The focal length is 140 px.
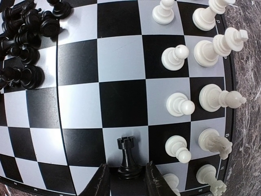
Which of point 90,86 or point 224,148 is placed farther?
point 90,86

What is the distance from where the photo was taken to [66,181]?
98 mm

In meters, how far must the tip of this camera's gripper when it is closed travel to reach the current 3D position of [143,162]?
0.013

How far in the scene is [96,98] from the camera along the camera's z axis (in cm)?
9.4

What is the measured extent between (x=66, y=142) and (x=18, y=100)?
0.057 metres

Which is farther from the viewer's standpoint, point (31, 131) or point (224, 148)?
point (31, 131)

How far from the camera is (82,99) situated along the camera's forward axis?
0.094 metres

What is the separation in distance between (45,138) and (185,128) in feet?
0.354

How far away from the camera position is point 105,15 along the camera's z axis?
3.57 inches

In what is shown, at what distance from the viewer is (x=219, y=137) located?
0.071 m

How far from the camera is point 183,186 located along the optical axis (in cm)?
9.5

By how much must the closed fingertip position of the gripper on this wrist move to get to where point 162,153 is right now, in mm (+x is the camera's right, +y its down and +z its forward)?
(25, -12, 1)

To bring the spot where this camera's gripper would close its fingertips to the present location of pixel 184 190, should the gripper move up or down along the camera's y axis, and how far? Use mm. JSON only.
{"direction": "down", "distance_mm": 27}

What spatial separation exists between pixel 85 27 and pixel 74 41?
0.045 ft

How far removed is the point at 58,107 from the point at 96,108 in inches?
1.15

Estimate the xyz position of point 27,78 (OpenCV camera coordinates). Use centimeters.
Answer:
(-7.2, -1.4, 8.4)

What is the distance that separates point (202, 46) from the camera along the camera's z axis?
3.18 inches

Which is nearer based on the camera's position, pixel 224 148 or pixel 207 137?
pixel 224 148

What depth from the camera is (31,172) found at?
9.9 centimetres

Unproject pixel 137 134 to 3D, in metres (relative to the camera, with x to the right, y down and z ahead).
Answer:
(0.008, 0.025, 0.094)

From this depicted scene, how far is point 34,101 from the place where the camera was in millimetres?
95

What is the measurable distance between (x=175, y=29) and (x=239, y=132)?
0.119 m

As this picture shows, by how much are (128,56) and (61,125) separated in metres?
0.070

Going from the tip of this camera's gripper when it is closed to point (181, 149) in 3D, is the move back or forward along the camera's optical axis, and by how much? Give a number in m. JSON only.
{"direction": "back", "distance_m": 0.017}

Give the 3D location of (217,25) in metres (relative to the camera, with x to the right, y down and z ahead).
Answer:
(0.075, -0.060, 0.088)
